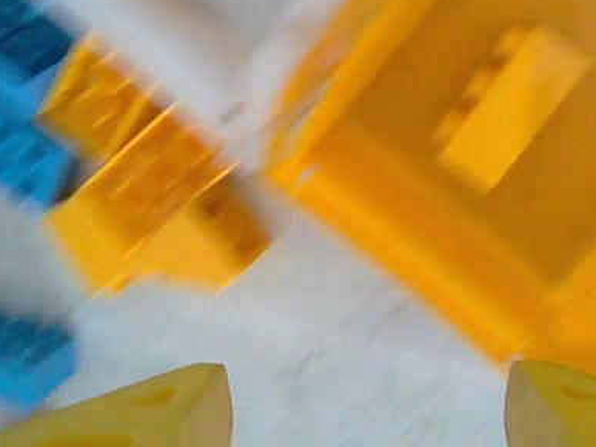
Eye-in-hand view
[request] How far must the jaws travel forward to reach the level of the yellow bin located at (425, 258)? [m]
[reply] About 0.090 metres
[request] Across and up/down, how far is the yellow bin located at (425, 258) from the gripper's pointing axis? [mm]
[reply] 20 millimetres right / 37 millimetres down
